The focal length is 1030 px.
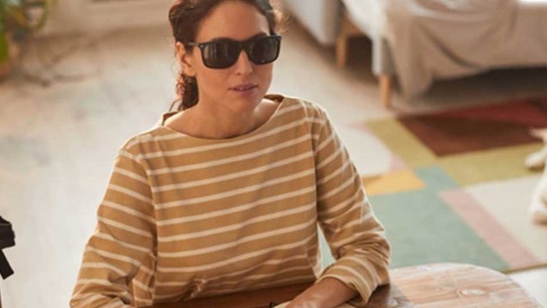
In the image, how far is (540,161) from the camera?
3.56 metres

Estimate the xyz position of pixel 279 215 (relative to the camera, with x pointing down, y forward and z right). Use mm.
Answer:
(98, 1640, 9)

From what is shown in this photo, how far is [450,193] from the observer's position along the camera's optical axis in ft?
11.2

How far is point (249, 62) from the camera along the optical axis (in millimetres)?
1553

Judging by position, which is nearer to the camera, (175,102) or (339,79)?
(175,102)

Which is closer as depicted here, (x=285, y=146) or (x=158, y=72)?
(x=285, y=146)

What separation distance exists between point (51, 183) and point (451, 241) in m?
1.42

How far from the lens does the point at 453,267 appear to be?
1.66 m

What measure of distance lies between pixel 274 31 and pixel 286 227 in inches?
12.4

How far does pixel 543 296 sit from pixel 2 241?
1756 millimetres

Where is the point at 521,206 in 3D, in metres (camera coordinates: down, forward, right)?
(0.17, 3.32, 0.80)

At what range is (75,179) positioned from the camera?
3655mm

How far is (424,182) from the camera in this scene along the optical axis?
351 cm

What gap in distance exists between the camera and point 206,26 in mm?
1576

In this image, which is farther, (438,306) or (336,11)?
(336,11)

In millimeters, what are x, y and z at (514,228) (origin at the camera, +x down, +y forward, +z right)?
(231, 3189, 750)

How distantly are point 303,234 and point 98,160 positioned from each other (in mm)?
2252

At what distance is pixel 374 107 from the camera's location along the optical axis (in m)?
4.17

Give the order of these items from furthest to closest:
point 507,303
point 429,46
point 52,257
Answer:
point 429,46
point 52,257
point 507,303

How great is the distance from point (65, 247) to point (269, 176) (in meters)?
1.70

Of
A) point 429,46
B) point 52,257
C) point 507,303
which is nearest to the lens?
point 507,303

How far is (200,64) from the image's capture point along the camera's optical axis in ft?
5.21

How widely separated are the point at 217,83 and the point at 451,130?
2460 mm
